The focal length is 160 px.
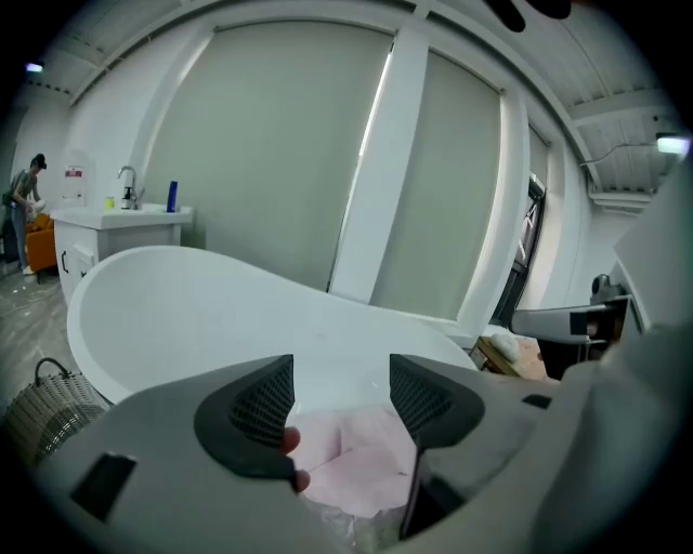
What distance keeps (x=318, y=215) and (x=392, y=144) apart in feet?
1.717

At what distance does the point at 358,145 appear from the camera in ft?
2.502

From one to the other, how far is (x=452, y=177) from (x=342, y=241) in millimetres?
833

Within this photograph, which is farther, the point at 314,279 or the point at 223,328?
the point at 314,279

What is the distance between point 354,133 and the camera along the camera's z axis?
741 mm

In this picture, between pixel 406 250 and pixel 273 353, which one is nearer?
pixel 273 353

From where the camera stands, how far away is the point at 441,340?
0.684m

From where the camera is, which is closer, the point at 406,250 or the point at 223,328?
the point at 223,328

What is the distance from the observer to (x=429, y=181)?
83.8cm

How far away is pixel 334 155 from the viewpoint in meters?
0.771

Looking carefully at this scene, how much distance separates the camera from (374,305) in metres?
1.029

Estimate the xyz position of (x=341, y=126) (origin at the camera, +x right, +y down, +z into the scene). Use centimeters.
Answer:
(-1.8, -84.7, 72.3)

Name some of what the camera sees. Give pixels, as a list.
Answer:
- cloth (352, 472)
- white vanity (118, 227)

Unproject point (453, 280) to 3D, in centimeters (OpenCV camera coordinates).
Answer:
(75.8, 2.5, 102.9)

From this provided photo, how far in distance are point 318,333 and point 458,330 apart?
0.968 metres

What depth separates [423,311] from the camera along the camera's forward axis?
107.6cm

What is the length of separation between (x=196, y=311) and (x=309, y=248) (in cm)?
64.2

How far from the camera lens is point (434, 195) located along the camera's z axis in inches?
34.00
